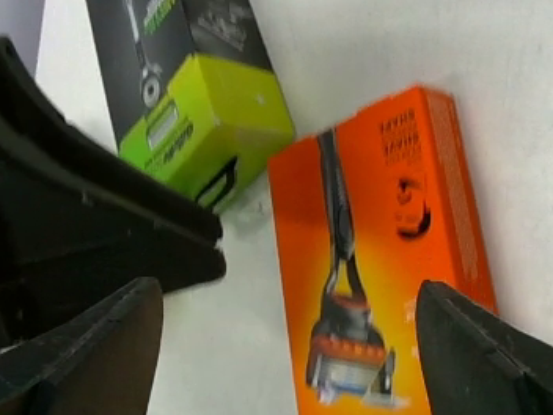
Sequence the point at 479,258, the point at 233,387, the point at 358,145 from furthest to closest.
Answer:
the point at 233,387
the point at 358,145
the point at 479,258

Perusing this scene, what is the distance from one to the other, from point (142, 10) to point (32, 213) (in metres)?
0.204

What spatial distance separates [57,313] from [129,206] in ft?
0.152

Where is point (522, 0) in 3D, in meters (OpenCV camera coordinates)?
(0.099, -0.084, 0.247)

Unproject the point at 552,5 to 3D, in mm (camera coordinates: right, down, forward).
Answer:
(107, -79, 237)

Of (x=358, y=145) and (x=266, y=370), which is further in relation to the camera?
(x=266, y=370)

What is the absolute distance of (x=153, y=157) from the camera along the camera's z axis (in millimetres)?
358

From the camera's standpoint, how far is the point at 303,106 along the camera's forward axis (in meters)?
0.342

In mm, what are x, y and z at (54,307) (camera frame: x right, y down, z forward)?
(-79, 36, 222)

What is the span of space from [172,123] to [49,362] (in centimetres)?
26.1

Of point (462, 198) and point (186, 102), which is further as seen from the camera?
point (186, 102)

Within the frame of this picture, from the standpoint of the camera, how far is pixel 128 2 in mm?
391

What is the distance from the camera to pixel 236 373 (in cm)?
37.2

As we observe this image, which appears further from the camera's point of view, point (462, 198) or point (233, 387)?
point (233, 387)

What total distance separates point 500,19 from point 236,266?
20.6 cm

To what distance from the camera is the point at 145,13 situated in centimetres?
37.2

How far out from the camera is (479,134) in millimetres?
258

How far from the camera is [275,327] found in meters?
0.348

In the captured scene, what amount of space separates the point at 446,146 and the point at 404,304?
0.067 meters

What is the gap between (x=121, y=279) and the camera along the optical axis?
22.5 cm

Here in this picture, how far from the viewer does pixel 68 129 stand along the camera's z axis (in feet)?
0.821

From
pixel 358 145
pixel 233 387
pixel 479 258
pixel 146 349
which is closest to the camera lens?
pixel 146 349

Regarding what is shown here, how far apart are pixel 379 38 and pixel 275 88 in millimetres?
73
